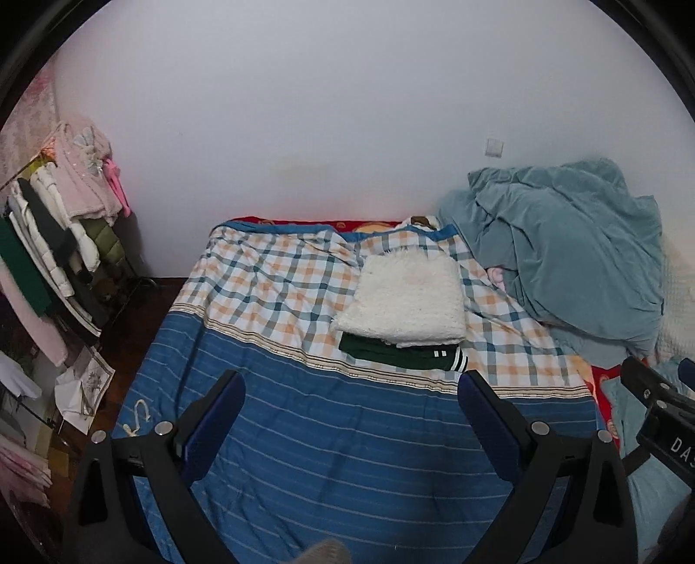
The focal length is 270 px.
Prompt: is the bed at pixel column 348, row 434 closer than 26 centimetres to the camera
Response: no

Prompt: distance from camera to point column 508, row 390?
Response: 58.6 centimetres

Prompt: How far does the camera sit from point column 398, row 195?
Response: 105.6 centimetres

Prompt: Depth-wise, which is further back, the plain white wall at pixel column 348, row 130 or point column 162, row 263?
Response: point column 162, row 263

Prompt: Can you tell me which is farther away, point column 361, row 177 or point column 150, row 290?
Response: point column 150, row 290

